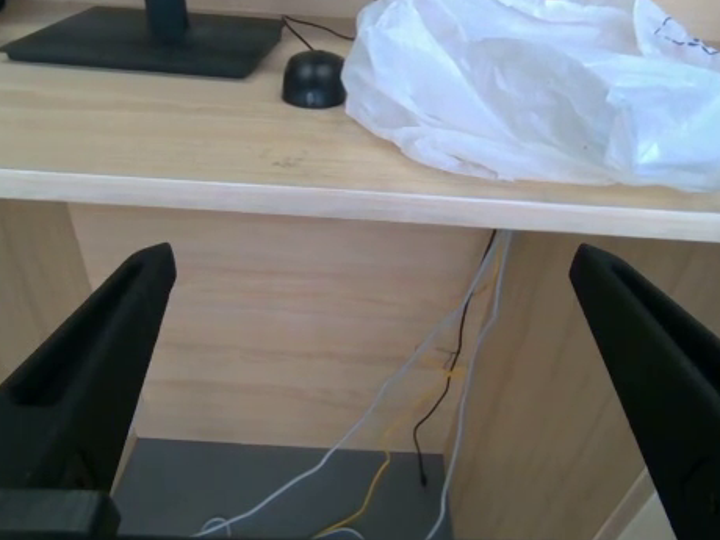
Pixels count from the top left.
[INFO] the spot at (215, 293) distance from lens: 91 cm
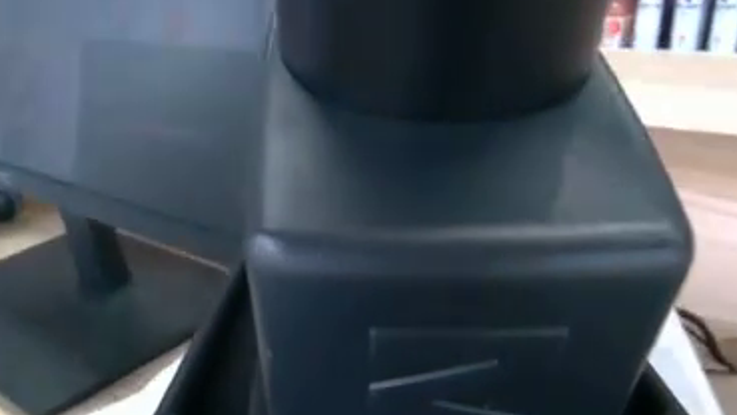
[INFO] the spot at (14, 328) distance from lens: 46 cm
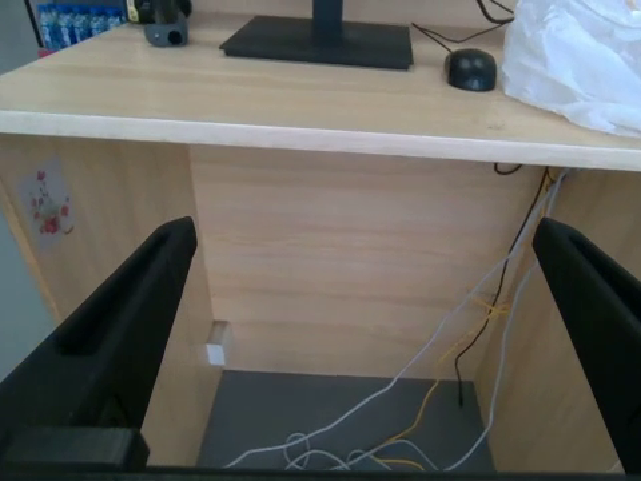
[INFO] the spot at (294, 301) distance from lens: 106 cm
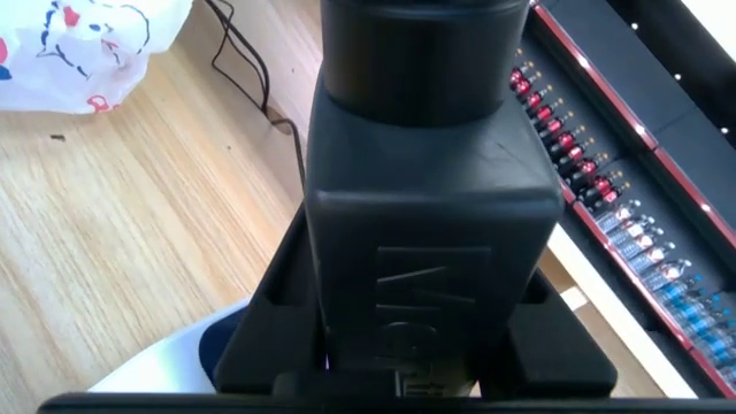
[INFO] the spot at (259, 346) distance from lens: 7 cm
